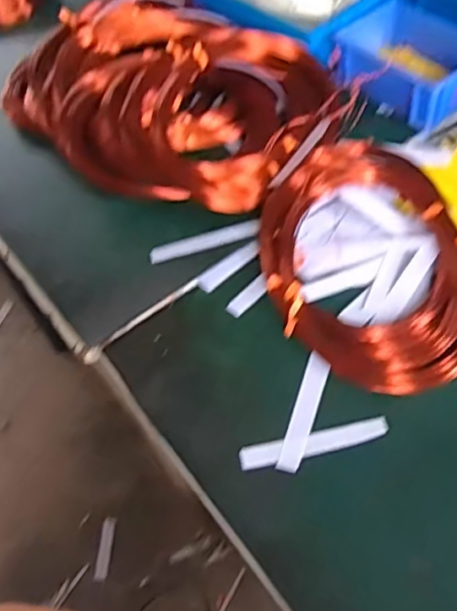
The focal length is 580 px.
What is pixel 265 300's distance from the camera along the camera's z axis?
1.650ft

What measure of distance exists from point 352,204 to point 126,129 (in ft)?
0.76

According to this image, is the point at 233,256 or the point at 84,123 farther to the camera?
the point at 84,123

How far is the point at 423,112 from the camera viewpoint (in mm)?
580

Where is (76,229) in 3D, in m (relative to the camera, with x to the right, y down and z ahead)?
(-0.152, -0.075, 0.595)

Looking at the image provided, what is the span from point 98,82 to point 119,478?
0.86 m

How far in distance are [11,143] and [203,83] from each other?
22.7 cm

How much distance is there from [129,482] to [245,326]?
82.9cm

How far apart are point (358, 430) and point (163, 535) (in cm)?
83.7

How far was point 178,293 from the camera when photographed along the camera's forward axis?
1.700 feet

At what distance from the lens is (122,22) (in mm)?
641

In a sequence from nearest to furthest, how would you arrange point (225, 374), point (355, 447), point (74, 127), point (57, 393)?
point (355, 447) → point (225, 374) → point (74, 127) → point (57, 393)

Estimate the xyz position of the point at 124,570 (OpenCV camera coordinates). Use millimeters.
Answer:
(-204, 520, 1132)

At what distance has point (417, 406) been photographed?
436 mm

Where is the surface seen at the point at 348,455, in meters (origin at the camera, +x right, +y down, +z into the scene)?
(0.088, 0.110, 0.421)

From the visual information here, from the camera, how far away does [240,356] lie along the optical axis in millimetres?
480

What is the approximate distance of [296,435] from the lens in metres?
0.43

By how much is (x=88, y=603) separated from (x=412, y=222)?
97.8cm

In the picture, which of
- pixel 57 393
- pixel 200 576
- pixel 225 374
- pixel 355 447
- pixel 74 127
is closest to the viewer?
pixel 355 447

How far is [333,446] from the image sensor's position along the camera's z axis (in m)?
0.42

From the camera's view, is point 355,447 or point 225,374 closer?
point 355,447

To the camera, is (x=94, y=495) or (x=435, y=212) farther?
(x=94, y=495)

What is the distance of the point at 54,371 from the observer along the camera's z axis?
1.44 meters
